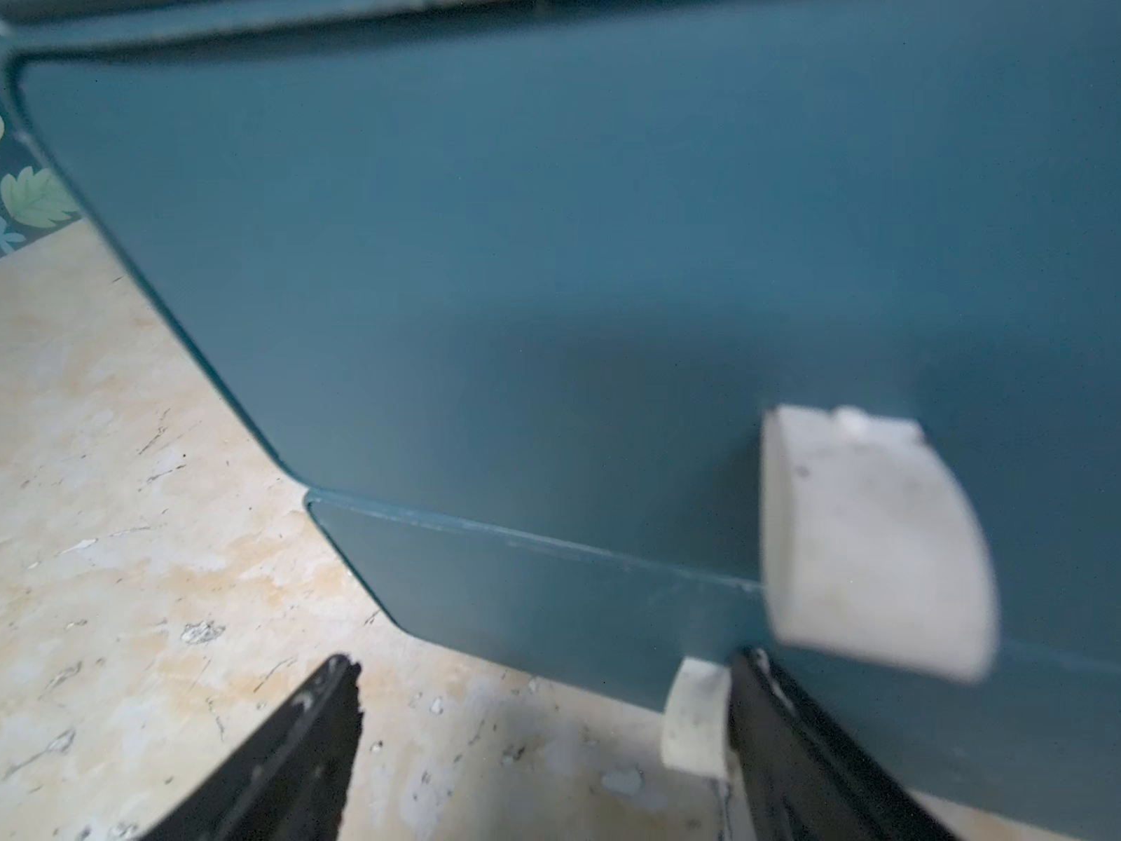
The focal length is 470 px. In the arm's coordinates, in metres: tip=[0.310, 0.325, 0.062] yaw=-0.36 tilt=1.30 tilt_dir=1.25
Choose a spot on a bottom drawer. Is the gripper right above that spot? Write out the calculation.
Bottom drawer: pixel (567, 598)
Going straight down, the gripper lands at: (552, 754)
Gap right in the picture ≈ 0.008 m
Gap up in the picture ≈ 0.014 m
Picture right, in the arm's axes = (cos(yaw), sin(yaw)) = (cos(-0.36), sin(-0.36)) = (0.936, -0.352)
Picture up, in the arm's axes = (-sin(yaw), cos(yaw)) = (0.352, 0.936)
Move = gap right × picture right + gap up × picture up = 0.008 × (0.936, -0.352) + 0.014 × (0.352, 0.936) = (0.012, 0.010) m
Target = tip + move = (0.310, 0.325) + (0.012, 0.010) = (0.322, 0.335) m
Length of the move = √(0.012² + 0.010²) = 0.016 m
Lined up (within 0.02 m)? 0.016 < 0.02, so yes
